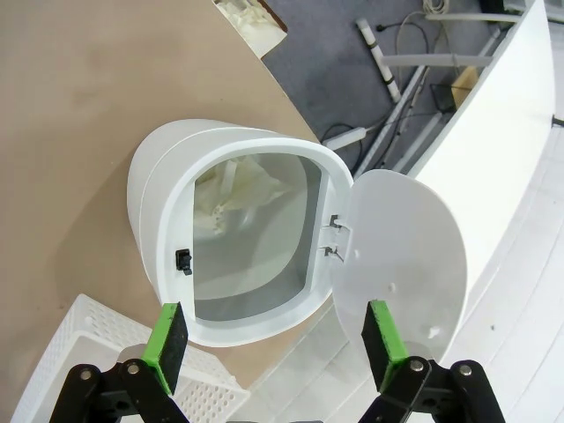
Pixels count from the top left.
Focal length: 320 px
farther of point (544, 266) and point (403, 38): Point (403, 38)
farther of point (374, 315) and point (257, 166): Point (257, 166)
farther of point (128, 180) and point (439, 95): Point (439, 95)
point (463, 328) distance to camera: 1159 mm
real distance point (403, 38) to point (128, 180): 1814 mm
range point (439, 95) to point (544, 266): 1284 mm
